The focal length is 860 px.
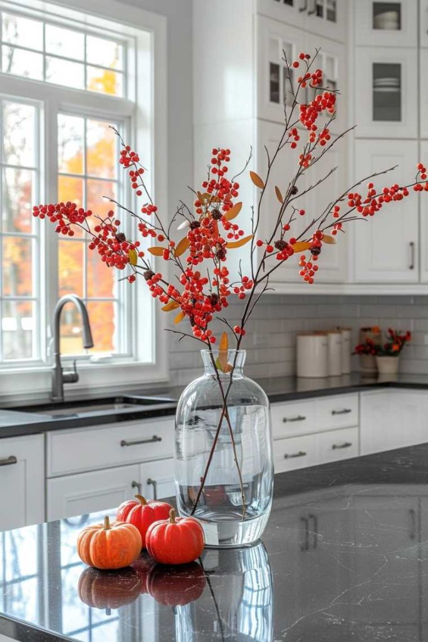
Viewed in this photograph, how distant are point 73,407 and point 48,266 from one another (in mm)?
647

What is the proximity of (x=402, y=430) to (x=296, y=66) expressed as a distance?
11.1ft

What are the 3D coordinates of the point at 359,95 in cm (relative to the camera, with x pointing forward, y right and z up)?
(462, 78, 121)

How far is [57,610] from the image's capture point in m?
1.11

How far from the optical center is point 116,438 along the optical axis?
3.13 metres

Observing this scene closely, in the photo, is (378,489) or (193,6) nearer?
(378,489)

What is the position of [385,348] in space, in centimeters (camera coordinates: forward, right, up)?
(500, 99, -16)

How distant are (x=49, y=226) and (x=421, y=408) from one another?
6.74ft

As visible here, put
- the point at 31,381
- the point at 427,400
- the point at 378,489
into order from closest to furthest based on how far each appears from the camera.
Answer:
the point at 378,489
the point at 31,381
the point at 427,400

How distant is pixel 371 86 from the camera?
4637 millimetres

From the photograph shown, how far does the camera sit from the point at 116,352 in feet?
13.8

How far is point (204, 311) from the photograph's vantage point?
125 cm

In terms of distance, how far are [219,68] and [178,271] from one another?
1031mm

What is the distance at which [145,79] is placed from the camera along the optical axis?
166 inches

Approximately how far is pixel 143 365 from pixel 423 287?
161 cm

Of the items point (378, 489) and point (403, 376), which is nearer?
point (378, 489)

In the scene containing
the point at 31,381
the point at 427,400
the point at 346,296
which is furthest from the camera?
the point at 346,296

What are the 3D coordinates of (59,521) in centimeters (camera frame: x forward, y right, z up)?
(159, -28, -37)

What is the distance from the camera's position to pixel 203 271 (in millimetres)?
4344

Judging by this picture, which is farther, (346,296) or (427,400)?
(346,296)

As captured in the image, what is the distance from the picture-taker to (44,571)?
4.21 feet

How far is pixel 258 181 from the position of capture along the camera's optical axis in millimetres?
1315

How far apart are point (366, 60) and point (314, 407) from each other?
1.92 metres
